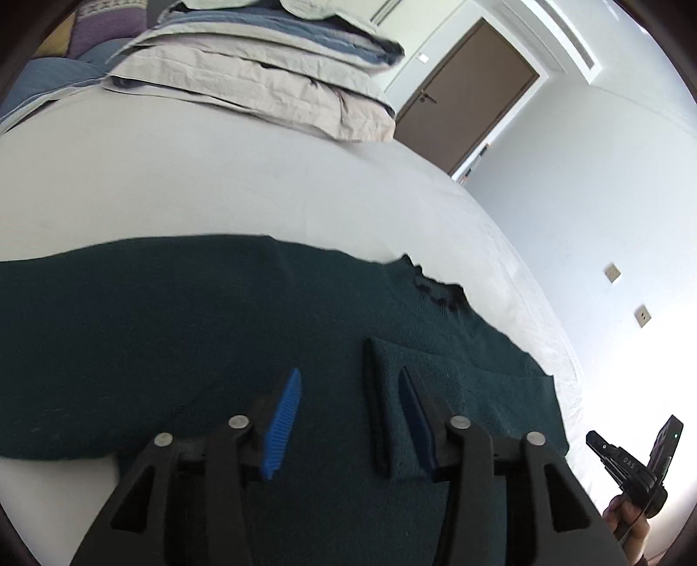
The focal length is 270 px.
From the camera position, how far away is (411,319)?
0.246 meters

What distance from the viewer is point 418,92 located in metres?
2.115

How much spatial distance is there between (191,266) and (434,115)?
310.7 cm

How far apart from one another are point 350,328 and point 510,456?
14.2 cm

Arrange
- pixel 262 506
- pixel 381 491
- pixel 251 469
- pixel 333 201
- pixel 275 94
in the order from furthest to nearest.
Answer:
pixel 275 94 > pixel 333 201 > pixel 381 491 > pixel 262 506 > pixel 251 469

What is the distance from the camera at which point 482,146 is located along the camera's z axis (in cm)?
239.1

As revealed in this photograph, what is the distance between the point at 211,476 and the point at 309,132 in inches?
23.71

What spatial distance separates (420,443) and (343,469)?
0.065 meters

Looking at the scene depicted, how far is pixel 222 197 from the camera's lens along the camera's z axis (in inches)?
8.96

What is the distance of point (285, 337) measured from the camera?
0.514 ft

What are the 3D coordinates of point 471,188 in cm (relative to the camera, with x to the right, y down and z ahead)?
(133.3, -122.8, 249.6)

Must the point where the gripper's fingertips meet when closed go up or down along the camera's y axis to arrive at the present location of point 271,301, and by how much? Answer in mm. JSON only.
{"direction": "up", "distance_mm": 35}

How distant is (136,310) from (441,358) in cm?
23.1

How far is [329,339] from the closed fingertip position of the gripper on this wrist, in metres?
0.045

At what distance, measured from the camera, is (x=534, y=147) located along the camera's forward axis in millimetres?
1691

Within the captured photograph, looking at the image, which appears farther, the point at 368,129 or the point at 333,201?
the point at 368,129

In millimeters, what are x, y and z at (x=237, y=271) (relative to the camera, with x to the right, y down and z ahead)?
(-74, -20, 167)

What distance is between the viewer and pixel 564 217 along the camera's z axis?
53.51 inches

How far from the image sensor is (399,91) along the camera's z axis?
2.092m

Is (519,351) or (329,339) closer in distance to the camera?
(329,339)

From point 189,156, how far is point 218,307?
0.231 m

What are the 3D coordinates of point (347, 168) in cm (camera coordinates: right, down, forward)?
(-0.2, -24.8, 45.6)

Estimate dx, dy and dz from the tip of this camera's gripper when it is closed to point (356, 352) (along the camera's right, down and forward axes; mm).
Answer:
(5, 0, 49)

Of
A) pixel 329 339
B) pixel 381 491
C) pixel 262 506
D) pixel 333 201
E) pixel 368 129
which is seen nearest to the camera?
pixel 262 506

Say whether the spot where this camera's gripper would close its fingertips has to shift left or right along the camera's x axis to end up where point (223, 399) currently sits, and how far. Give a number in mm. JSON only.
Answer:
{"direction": "left", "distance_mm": 61}

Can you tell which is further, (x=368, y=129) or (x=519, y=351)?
(x=368, y=129)

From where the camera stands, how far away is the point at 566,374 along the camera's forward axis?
47.1 cm
